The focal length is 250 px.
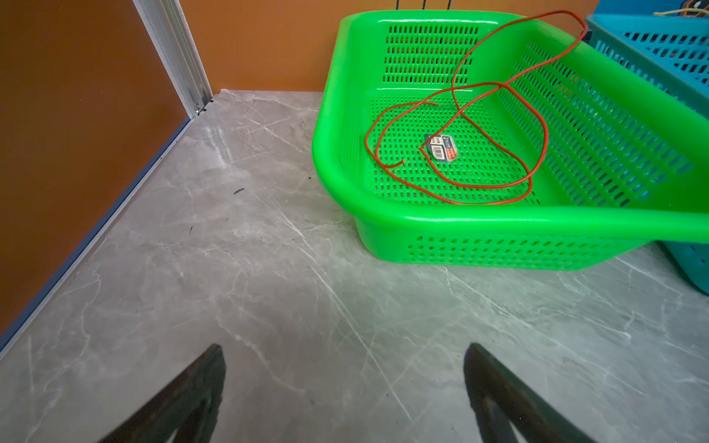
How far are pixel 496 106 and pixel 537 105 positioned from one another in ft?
0.25

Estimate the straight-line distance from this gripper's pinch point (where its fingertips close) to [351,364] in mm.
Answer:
83

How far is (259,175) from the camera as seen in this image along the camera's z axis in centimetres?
28.4

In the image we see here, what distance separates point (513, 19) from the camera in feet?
1.13

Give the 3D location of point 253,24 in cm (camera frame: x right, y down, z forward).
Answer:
(-14.5, -27.9, 38.4)

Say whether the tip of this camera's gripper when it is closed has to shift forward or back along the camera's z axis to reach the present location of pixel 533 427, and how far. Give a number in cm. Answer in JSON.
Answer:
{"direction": "back", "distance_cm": 3.0}

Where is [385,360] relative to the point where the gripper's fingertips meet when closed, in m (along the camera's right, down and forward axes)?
(0.026, 0.040, 0.073)

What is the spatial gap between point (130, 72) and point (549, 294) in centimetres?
51.9

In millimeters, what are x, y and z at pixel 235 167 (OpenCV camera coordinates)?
(-133, -55, 295)

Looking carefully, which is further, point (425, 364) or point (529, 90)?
point (529, 90)

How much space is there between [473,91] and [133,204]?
1.579 feet

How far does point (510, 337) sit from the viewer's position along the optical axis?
0.17 meters

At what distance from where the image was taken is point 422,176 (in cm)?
27.7

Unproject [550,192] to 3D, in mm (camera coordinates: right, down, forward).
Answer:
(210, -24, 256)

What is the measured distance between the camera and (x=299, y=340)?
17.6 cm

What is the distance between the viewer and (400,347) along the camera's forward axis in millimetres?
172

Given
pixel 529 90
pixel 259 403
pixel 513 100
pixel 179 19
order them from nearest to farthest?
pixel 259 403 < pixel 529 90 < pixel 513 100 < pixel 179 19

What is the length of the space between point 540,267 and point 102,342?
1.073 feet

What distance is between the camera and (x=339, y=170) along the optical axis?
13.8 cm

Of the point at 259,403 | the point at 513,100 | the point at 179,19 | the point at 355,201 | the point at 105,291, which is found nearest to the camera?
the point at 355,201

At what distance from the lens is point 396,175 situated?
10.68 inches

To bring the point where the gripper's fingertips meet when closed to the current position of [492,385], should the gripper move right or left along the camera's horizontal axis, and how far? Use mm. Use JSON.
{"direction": "right", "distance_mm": 48}

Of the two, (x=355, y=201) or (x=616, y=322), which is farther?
(x=616, y=322)

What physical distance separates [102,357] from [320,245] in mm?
168

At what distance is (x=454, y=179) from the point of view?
277mm

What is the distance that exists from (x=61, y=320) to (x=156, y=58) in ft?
1.16
